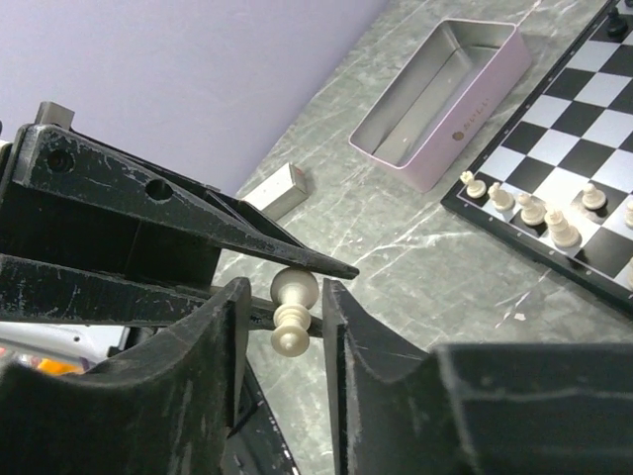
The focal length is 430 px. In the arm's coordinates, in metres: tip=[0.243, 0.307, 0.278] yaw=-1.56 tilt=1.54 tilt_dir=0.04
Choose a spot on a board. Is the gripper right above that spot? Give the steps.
Board: pixel (610, 128)
Going straight down, the gripper lands at: (300, 298)
Offset right in the picture ≈ 0.140 m
Offset up in the picture ≈ 0.214 m
Picture right, in the arm's axes = (cos(yaw), sin(yaw)) = (cos(-1.56), sin(-1.56)) = (0.011, -1.000)
Picture up, in the arm's axes = (-sin(yaw), cos(yaw)) = (1.000, 0.011)
Move = offset right · picture right + offset up · picture up = 0.140 · (0.011, -1.000) + 0.214 · (1.000, 0.011) = (0.216, -0.138) m
Target = tip + move = (0.243, 0.307) + (0.216, -0.138) = (0.459, 0.169) m
Distance to move = √(0.216² + (-0.138)²) = 0.256 m
Lined up (within 0.02 m)? 0.256 ≥ 0.02, so no
